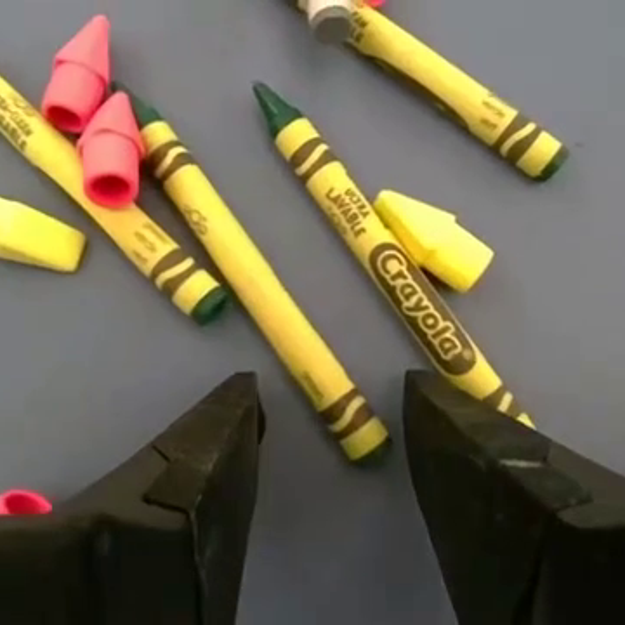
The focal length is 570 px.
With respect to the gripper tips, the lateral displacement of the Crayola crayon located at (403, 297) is 14mm right.
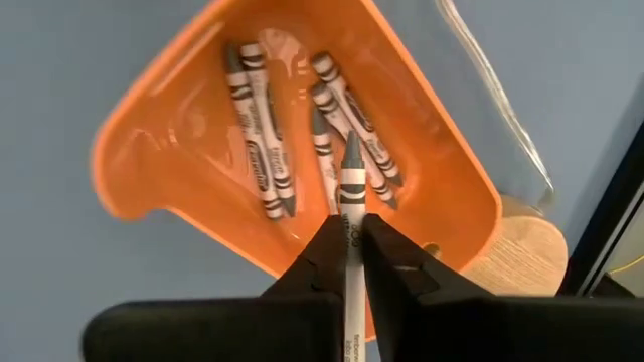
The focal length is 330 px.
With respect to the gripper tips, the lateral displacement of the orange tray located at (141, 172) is 78mm left.
